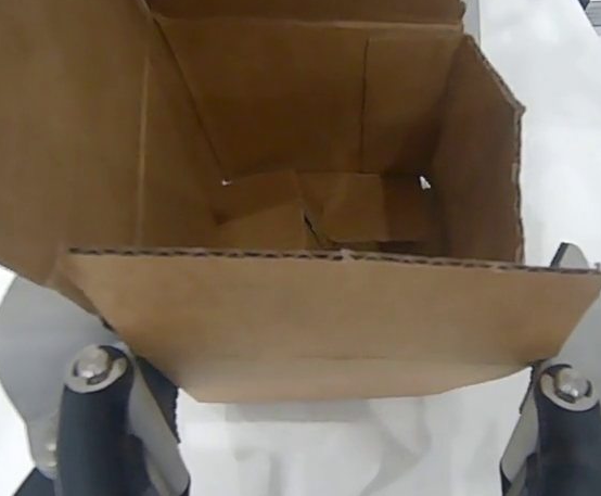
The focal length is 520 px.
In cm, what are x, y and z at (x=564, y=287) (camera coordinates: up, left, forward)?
(-0.6, -3.8, 7.3)

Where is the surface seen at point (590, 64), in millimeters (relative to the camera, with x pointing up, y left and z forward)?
(81, -129, 219)

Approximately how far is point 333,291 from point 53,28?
59 mm

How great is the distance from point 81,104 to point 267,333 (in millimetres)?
49

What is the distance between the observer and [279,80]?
13.3 centimetres

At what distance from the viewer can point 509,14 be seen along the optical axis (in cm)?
23.0

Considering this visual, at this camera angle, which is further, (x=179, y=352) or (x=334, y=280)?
(x=179, y=352)

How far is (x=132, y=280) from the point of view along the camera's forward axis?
0.076 metres

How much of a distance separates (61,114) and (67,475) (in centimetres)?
5.3

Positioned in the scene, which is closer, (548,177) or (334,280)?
(334,280)

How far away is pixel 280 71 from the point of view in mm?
129

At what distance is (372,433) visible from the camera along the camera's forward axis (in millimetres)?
166

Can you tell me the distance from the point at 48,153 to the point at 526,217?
16.9 centimetres

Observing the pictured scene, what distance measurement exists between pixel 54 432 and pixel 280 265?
0.045 meters

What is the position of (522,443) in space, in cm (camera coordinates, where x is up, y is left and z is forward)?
(-3.3, -3.7, 8.5)

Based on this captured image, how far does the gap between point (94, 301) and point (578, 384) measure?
0.079 m

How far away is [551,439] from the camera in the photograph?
7.6 centimetres

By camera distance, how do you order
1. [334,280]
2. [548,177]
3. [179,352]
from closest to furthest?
[334,280] → [179,352] → [548,177]

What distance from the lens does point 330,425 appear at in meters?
0.168

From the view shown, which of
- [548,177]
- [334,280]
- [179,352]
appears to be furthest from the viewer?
[548,177]

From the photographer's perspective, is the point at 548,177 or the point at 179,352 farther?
the point at 548,177

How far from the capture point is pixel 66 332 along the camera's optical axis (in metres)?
0.092

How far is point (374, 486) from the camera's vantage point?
161mm
